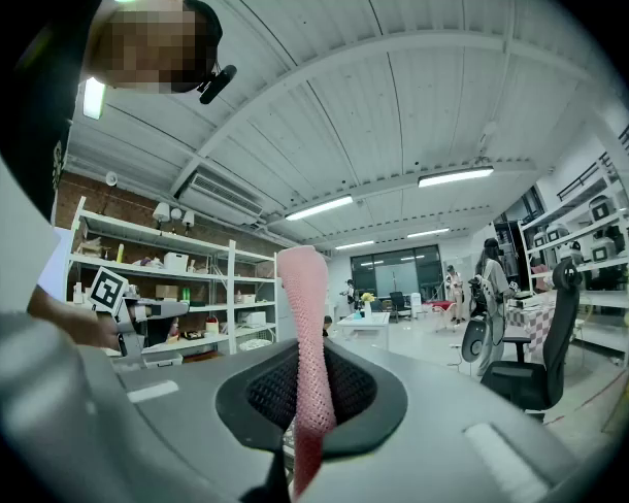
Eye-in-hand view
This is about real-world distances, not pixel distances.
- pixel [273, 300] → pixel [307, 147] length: 2.60 metres
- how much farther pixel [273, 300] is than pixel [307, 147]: 1.11 metres
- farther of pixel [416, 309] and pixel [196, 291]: pixel [416, 309]
